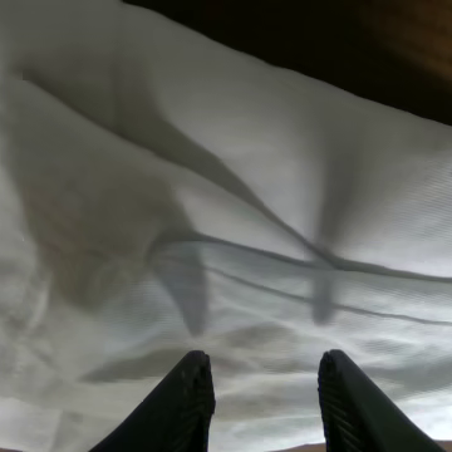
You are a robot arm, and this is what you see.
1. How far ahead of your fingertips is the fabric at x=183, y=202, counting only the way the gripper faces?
About 1.1 cm along the axis.
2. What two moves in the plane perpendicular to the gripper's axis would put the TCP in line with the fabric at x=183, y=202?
Move the gripper 1.7 cm to the left and 3.8 cm up.
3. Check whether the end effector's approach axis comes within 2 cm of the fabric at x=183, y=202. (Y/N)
N
